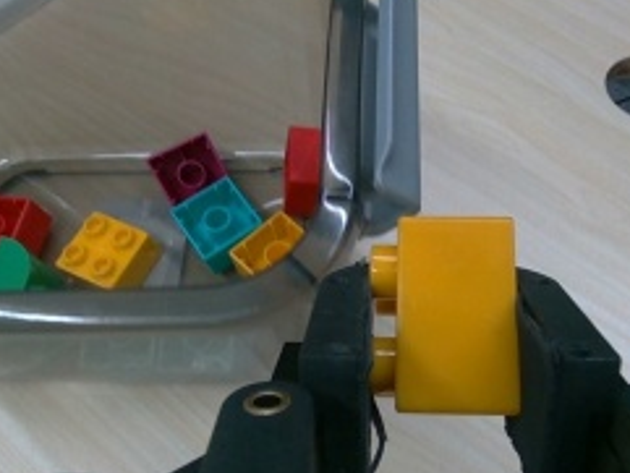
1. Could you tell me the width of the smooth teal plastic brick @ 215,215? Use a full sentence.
The smooth teal plastic brick @ 215,215 is approximately 0.033 metres in width.
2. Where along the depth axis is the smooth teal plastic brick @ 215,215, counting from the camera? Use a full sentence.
Seen from the camera, the smooth teal plastic brick @ 215,215 lies at a depth of 0.271 metres.
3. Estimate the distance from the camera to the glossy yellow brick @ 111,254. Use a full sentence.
The glossy yellow brick @ 111,254 sits 0.263 metres from the camera.
